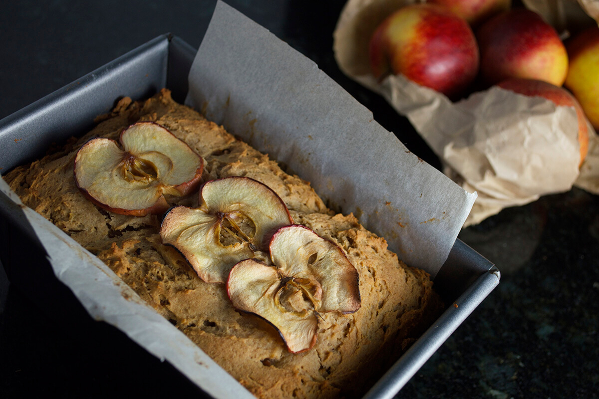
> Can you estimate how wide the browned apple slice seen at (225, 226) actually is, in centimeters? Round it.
6 cm
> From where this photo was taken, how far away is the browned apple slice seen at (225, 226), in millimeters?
410 mm
